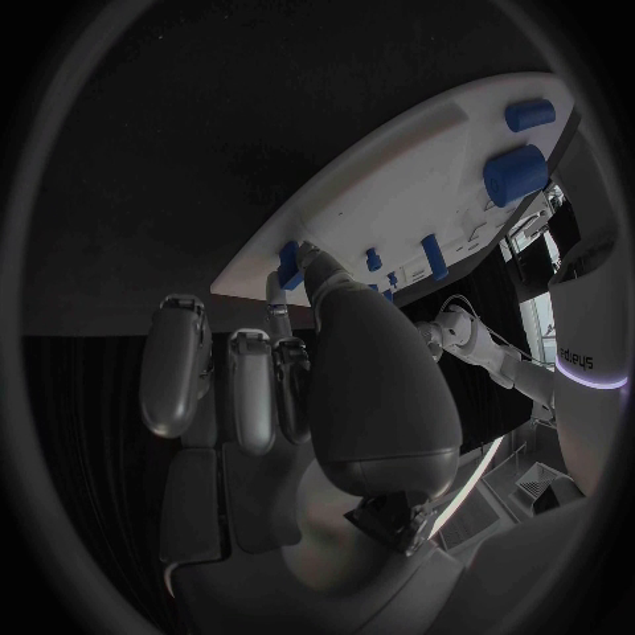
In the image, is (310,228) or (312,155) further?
(310,228)

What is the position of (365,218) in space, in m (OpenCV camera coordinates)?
(0.035, -0.053, 0.109)

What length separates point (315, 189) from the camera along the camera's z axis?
0.095 meters

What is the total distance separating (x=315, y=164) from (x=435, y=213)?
0.108 meters

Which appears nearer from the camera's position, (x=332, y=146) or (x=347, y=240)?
(x=332, y=146)

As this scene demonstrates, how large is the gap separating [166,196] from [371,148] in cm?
11.3

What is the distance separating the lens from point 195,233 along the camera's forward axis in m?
0.098

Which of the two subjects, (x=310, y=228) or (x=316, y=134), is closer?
(x=316, y=134)

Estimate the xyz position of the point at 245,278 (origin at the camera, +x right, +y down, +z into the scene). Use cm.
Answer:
(-6.4, -2.9, 15.7)

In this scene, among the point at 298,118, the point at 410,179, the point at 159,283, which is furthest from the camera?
the point at 159,283

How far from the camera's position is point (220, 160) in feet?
0.219

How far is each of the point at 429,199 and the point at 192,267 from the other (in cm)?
19.0

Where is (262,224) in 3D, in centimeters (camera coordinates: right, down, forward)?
(-3.6, -5.3, 11.6)

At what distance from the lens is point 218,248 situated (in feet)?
0.391

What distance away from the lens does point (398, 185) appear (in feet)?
0.285

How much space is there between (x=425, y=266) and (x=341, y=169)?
26.1 cm

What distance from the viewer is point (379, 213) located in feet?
0.350

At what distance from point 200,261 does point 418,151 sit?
159 millimetres

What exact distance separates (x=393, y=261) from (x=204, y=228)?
0.186 m

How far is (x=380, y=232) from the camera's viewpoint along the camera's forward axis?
0.128 meters

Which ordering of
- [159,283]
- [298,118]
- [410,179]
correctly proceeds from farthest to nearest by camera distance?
[159,283]
[410,179]
[298,118]

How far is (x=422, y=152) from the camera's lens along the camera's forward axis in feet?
0.221

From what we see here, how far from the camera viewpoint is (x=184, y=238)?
0.097m
